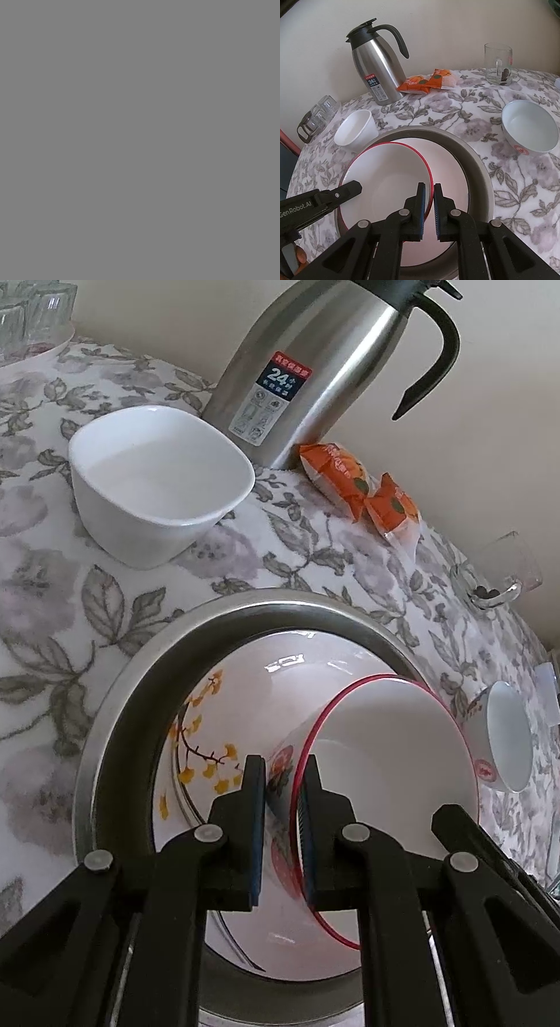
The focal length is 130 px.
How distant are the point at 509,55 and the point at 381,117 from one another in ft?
1.324

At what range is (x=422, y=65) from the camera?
45.3 cm

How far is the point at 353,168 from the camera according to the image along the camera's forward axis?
148mm

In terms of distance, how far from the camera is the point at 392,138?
0.706ft

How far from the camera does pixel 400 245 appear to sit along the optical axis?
0.052 metres

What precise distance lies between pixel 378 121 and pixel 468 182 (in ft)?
0.996

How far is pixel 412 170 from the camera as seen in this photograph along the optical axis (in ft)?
0.490

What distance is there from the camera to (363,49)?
27.5 centimetres

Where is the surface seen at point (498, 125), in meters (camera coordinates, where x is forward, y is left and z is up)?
(0.234, -0.157, 0.033)

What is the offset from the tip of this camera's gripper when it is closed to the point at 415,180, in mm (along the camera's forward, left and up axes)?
(22, 13, 1)

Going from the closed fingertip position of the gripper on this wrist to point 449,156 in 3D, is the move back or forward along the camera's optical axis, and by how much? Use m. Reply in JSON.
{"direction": "forward", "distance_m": 0.039}

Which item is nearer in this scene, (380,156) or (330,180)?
(380,156)

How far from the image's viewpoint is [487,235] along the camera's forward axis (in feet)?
0.183

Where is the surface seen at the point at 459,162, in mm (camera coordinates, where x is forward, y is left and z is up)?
(156, -48, -27)

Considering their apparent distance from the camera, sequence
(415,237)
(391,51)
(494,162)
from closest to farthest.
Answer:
(415,237) < (494,162) < (391,51)

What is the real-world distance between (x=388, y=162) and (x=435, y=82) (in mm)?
269

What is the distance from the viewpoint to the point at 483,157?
0.206 m

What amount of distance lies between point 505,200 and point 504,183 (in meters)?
0.028

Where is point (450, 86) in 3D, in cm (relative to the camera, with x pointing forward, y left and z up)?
(33.4, -8.1, 14.7)

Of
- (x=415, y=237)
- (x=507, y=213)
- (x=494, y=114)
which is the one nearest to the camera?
(x=415, y=237)

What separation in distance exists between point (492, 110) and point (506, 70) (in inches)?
5.77

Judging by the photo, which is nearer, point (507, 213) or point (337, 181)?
point (507, 213)

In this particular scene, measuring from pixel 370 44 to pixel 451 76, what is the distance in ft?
0.800

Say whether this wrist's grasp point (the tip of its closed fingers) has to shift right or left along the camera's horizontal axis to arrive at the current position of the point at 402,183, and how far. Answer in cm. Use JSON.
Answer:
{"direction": "left", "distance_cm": 2.9}

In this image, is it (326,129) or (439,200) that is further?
(326,129)

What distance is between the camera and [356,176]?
0.152 m

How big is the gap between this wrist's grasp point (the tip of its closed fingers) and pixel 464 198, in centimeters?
4.3
